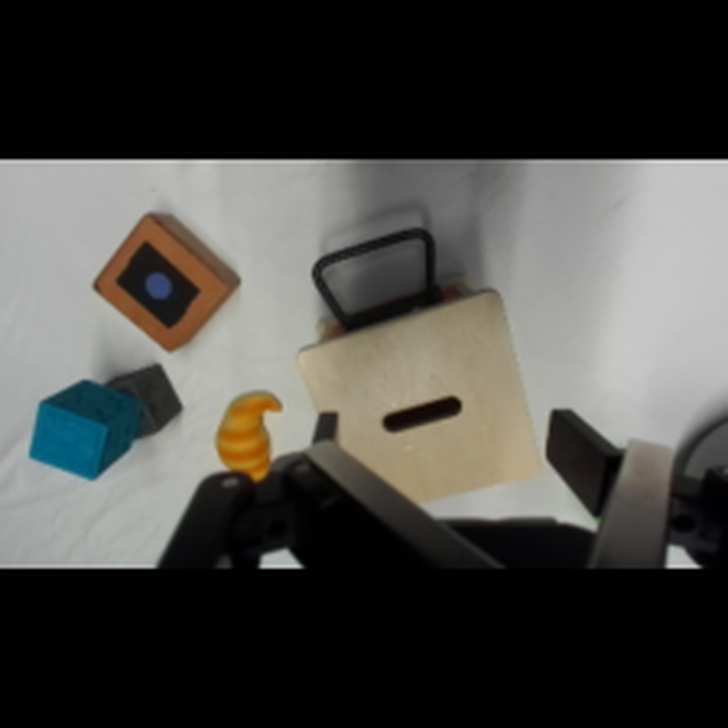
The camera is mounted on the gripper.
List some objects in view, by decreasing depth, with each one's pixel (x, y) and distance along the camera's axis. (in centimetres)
1. orange striped toy: [242, 433]; 41.1 cm
2. dark gray cube: [151, 388]; 39.1 cm
3. orange wooden block: [164, 277]; 34.8 cm
4. wooden box: [430, 401]; 33.5 cm
5. blue cube: [86, 427]; 32.8 cm

